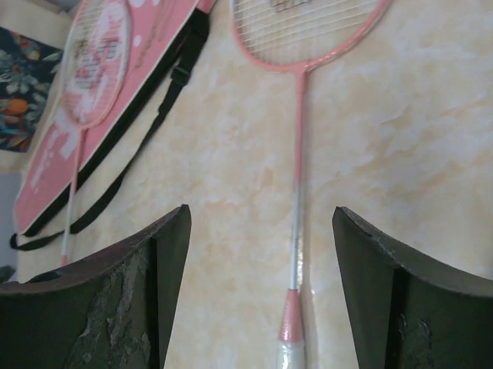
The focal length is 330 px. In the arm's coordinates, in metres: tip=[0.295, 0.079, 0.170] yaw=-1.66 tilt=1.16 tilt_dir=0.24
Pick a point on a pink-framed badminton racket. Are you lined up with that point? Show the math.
Pink-framed badminton racket: at (299, 14)
Spot straight below the gripper: (377, 221)
Gap right in the image ≈ -0.062 m
Gap up in the image ≈ 0.208 m
Image right, in the arm's axes = (cos(yaw), sin(yaw)) = (cos(-1.66), sin(-1.66)) = (-0.089, -0.996)
Image up, in the arm's axes = (-sin(yaw), cos(yaw)) = (0.996, -0.089)
Move = gap right · image right + gap up · image up = -0.062 · (-0.089, -0.996) + 0.208 · (0.996, -0.089) = (0.213, 0.043) m
Goal = tip + move = (0.295, 0.079) + (0.213, 0.043) = (0.508, 0.122) m
Distance to move = √(0.213² + 0.043²) = 0.217 m
Lined up (within 0.02 m)? 0.217 ≥ 0.02, so no
